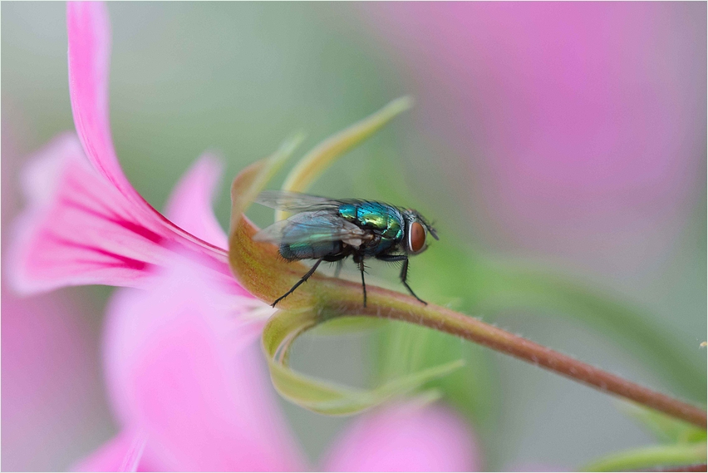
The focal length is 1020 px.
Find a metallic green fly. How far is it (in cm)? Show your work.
Position in the image: (344, 232)
Edge pixels: (256, 234), (437, 238)
Apparent size = sqrt((437 - 256)**2 + (238 - 234)**2) = 181 px
Physical size ~ 1.0 cm
Depth = focal length * physical size / apparent size = 1020 * 1.0 / 181 = 5.6 cm
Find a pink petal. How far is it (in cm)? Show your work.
Position in the image: (84, 229)
Edge pixels: (27, 205), (243, 292)
Apparent size = sqrt((243 - 27)**2 + (292 - 205)**2) = 233 px
Physical size ~ 1.0 cm
Depth = focal length * physical size / apparent size = 1020 * 1.0 / 233 = 4.4 cm
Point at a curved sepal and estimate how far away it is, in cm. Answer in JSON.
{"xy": [321, 388], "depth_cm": 4.7}
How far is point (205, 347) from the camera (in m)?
0.040
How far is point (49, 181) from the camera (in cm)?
4.1
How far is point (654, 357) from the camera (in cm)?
7.2
